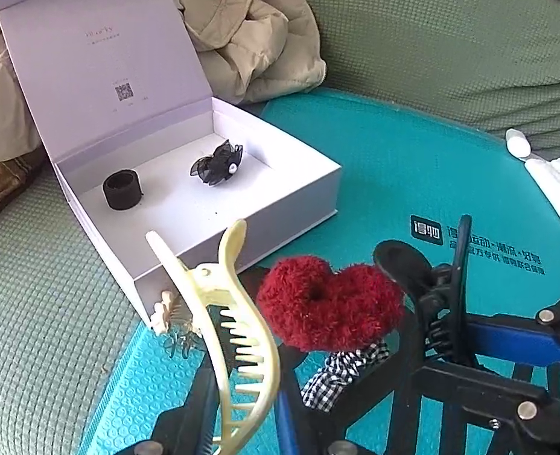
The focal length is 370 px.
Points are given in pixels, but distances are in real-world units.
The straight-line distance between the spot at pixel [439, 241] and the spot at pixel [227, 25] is 51 cm.
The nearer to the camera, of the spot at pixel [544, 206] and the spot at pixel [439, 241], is the spot at pixel [439, 241].
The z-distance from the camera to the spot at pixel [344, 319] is 28 cm.
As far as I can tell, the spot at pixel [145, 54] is 48 cm from the camera.
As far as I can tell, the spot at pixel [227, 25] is 61 cm from the camera.
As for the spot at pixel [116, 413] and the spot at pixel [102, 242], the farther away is the spot at pixel [102, 242].
